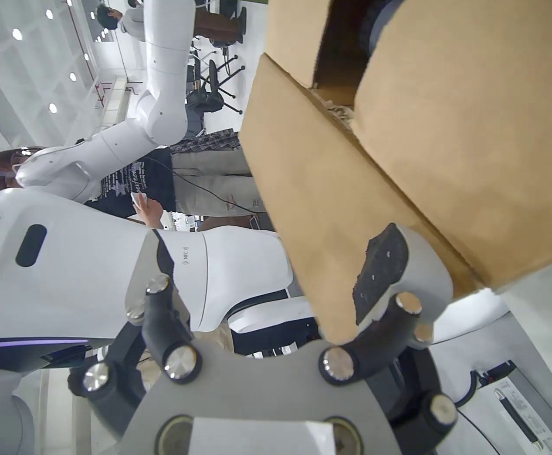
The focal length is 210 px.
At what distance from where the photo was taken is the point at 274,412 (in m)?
0.049

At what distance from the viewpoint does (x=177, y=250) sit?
388mm

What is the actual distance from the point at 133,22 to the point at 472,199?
3.011m

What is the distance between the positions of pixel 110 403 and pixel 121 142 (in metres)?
0.576

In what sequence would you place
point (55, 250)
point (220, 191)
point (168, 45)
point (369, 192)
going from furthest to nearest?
point (220, 191)
point (168, 45)
point (55, 250)
point (369, 192)

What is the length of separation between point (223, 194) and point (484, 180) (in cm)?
87.0

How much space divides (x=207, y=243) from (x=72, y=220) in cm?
22.7

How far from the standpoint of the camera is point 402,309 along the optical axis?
69 mm

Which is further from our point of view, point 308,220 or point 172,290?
point 308,220

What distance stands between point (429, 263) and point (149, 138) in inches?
23.51

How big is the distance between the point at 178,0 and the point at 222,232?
16.91 inches

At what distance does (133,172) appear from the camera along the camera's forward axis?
2.551 ft

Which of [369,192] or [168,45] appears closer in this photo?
[369,192]

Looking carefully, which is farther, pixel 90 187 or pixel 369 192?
pixel 90 187

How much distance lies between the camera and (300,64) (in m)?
0.170

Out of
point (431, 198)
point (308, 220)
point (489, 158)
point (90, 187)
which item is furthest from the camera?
point (90, 187)

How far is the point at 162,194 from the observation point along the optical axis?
809 mm

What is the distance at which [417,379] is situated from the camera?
0.068m

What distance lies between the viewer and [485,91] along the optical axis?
0.062m

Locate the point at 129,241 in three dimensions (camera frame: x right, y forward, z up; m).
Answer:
(-0.264, 0.359, -0.026)

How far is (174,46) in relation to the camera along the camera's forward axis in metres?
0.360

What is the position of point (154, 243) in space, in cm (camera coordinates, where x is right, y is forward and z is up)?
(-6.1, 10.1, -0.9)

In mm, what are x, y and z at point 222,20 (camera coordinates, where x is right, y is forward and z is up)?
(-555, 1970, 2158)
